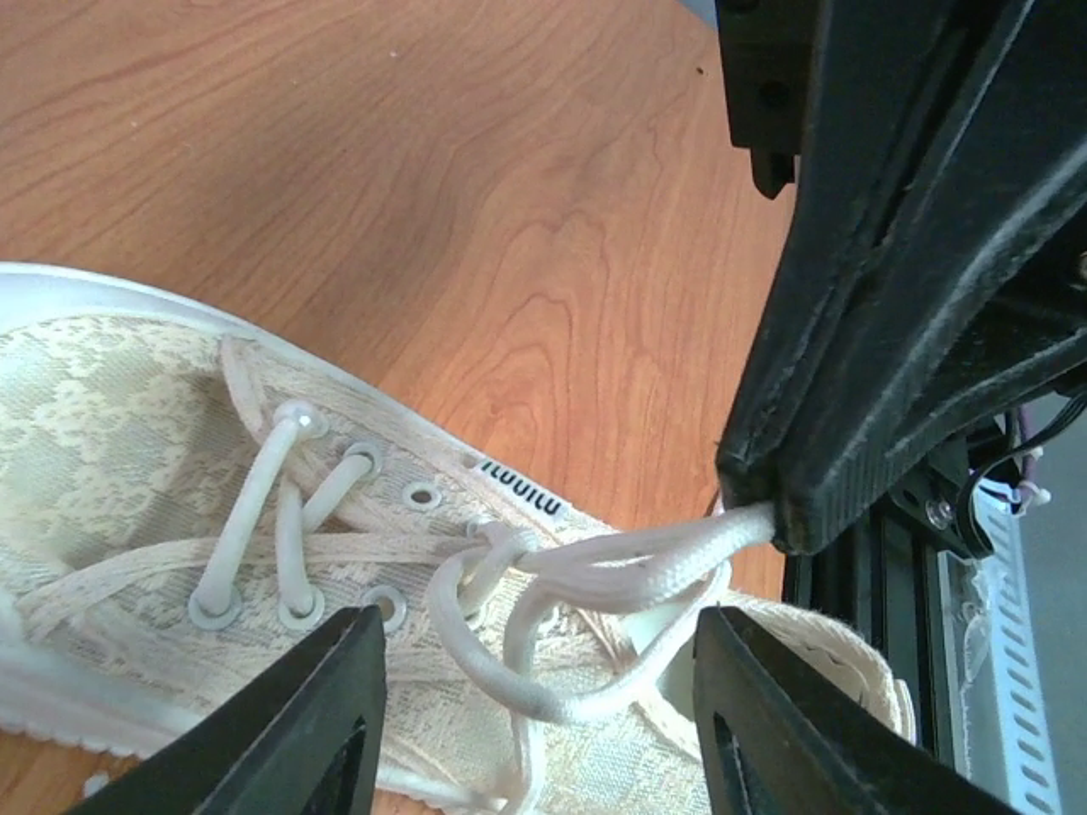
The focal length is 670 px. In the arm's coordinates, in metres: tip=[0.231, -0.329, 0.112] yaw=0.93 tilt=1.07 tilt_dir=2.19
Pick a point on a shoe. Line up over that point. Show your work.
Shoe: pixel (209, 491)
Where the gripper would land: (542, 650)
Gap right in the image ~ -0.047 m
Gap up in the image ~ 0.042 m
Image right, in the arm's axes = (cos(yaw), sin(yaw)) = (cos(0.93), sin(0.93)) = (0.598, 0.802)
Image up, in the arm's axes = (-sin(yaw), cos(yaw)) = (-0.802, 0.598)
Move = gap right * image right + gap up * image up = -0.047 * (0.598, 0.802) + 0.042 * (-0.802, 0.598) = (-0.062, -0.013) m
Goal = tip + move = (0.231, -0.329) + (-0.062, -0.013) = (0.169, -0.342) m
Distance to move = sqrt((-0.062)**2 + (-0.013)**2) = 0.063 m
Lined up already (within 0.02 m)? 0.063 >= 0.02, so no
